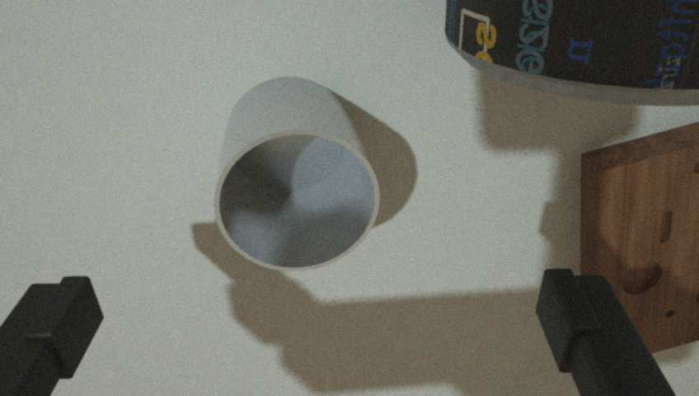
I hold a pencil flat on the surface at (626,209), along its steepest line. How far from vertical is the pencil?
Around 90°
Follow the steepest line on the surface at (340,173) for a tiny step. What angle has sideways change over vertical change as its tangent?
Around 4°
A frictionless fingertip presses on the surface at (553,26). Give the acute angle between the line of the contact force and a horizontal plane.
Around 40°
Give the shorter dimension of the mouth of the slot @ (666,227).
Around 0.2 in
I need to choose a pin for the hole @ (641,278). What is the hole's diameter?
Around 0.7 in
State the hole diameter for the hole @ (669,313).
Around 0.2 in
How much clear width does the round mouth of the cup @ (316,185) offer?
Around 1.7 in
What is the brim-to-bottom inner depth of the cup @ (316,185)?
Around 1.7 in
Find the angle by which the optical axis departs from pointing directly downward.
Around 32°
